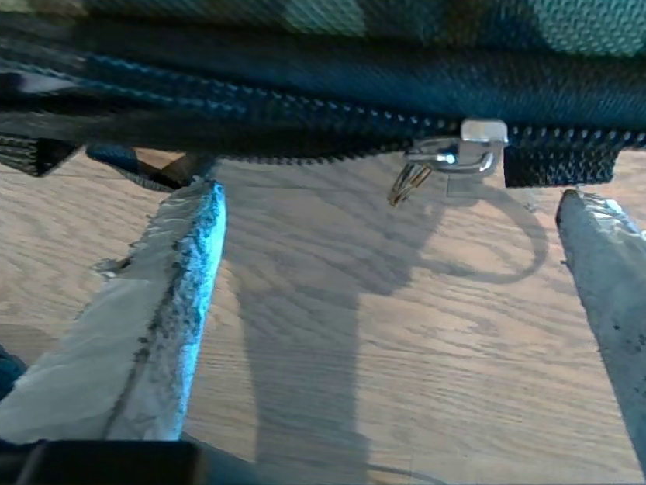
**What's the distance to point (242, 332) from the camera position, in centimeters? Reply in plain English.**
Point (242, 332) sits about 35.8 cm away.

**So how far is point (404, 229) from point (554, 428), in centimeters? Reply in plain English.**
It comes to 21.4 cm.

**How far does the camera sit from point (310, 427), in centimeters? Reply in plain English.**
It's 42.0 cm away.

